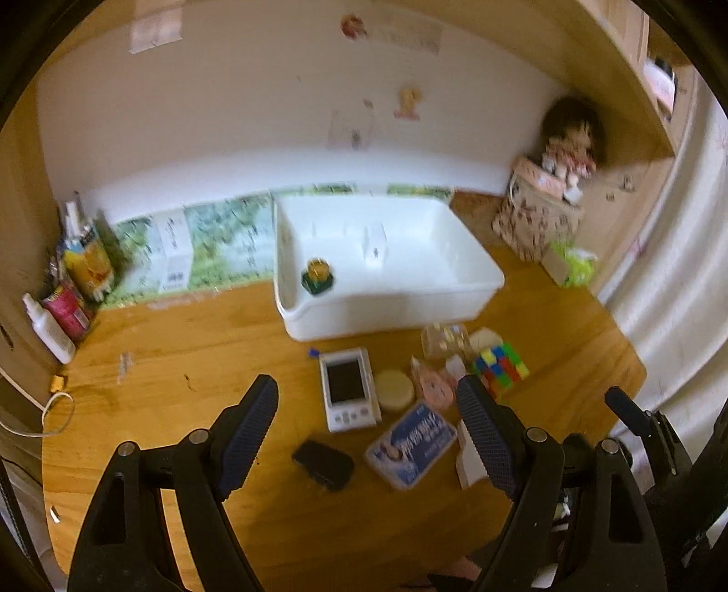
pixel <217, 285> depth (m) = 0.40
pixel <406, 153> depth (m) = 0.44
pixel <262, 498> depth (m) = 0.22
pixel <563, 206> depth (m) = 0.47
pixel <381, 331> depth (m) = 0.38
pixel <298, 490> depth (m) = 0.23
